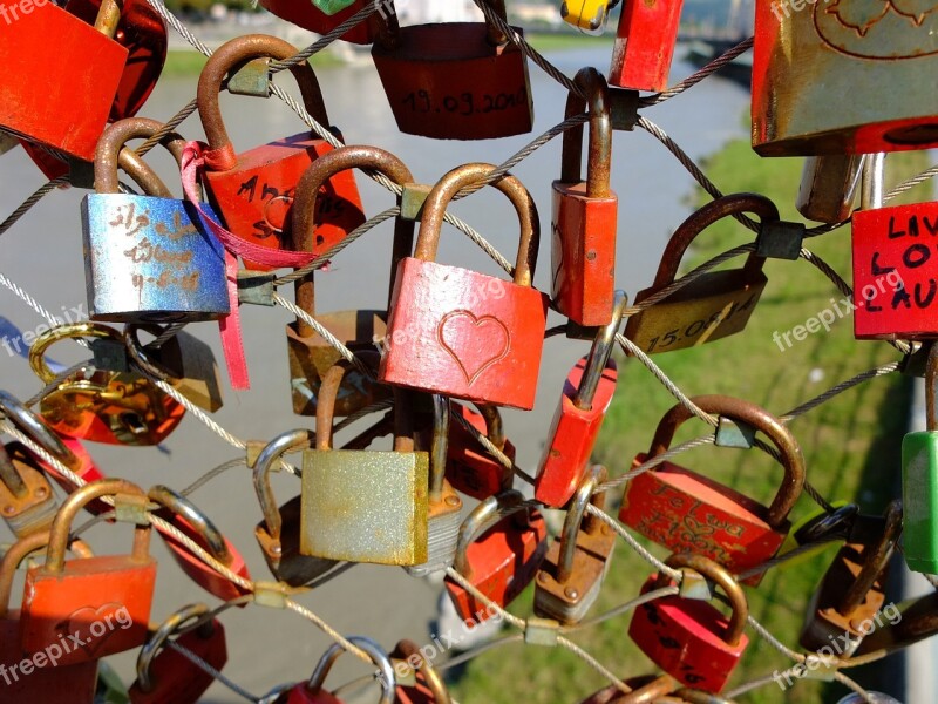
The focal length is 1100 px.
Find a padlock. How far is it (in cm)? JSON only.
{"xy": [338, 323], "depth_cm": 32.5}
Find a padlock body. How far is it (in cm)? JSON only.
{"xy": [463, 334], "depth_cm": 26.1}
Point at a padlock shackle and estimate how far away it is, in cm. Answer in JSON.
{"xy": [756, 422], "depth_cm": 30.3}
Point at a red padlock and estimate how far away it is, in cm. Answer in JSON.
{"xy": [584, 214], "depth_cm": 25.8}
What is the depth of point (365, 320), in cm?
32.6
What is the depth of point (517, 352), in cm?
26.8
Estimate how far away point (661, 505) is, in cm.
33.4
